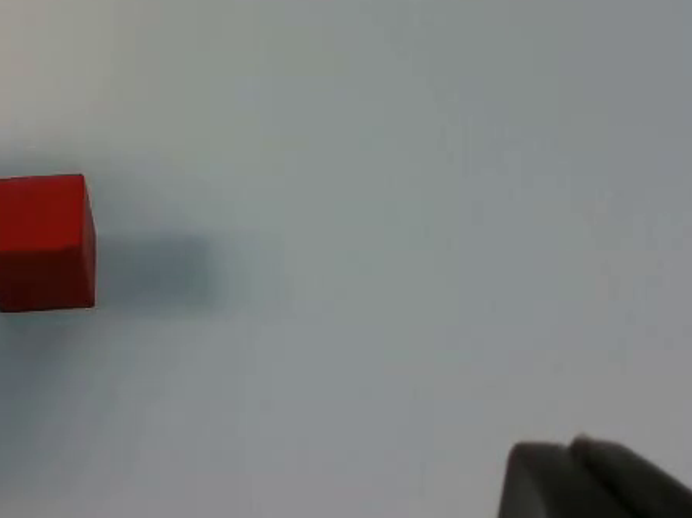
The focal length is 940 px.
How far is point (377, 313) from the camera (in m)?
0.473
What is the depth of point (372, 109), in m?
0.577
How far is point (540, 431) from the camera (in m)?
0.425
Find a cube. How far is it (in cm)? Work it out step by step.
Position in the image: (38, 241)
Endpoints: (35, 175), (40, 309)
Span in the image = sqrt((40 - 35)**2 + (309 - 175)**2) = 134 px
Actual span ~ 6.8 cm
Distance = focal length * actual span / span in the image = 940 * 6.8 / 134 = 47.7 cm
